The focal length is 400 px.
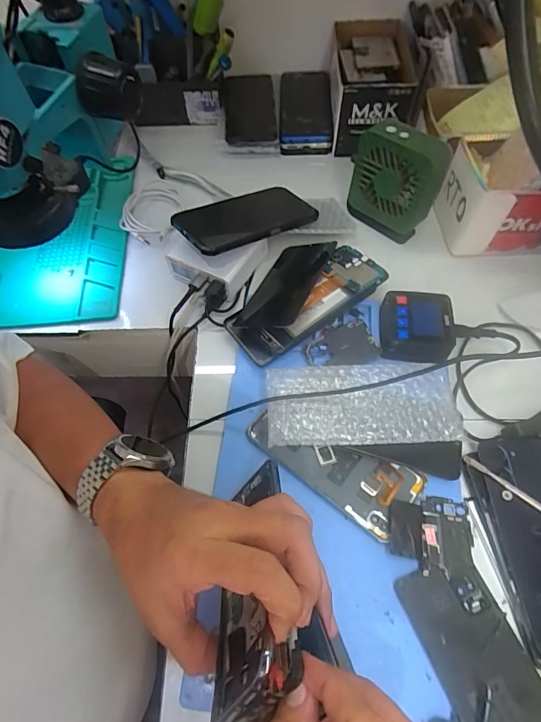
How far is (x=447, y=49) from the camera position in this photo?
1.606 ft

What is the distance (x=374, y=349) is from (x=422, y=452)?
113 mm

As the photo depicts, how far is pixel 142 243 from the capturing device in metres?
0.519

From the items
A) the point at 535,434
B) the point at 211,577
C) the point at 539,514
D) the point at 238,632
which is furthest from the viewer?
the point at 535,434

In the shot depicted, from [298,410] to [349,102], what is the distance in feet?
1.374

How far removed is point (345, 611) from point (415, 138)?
0.470 metres

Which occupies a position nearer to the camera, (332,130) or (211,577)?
(211,577)

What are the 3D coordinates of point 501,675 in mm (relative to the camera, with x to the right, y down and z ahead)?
(171, 233, 289)

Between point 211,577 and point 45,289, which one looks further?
point 45,289

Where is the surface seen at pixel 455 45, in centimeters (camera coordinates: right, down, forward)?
(21.4, -36.3, 48.8)

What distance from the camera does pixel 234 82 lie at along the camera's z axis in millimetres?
642

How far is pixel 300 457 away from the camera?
0.371m

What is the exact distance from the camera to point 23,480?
0.880ft

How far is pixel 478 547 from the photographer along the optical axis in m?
0.339

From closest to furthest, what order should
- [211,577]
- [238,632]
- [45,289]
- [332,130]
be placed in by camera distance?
[211,577] → [238,632] → [45,289] → [332,130]

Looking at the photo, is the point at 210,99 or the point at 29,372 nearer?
the point at 29,372

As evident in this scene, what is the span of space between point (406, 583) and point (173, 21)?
72.8cm

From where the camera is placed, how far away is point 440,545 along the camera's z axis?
33.4 centimetres

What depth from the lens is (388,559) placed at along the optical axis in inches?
12.91

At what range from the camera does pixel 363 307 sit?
0.453 metres

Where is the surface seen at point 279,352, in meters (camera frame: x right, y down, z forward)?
(0.009, -0.007, 0.408)

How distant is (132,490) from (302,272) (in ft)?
1.106

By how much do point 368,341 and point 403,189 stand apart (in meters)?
0.190
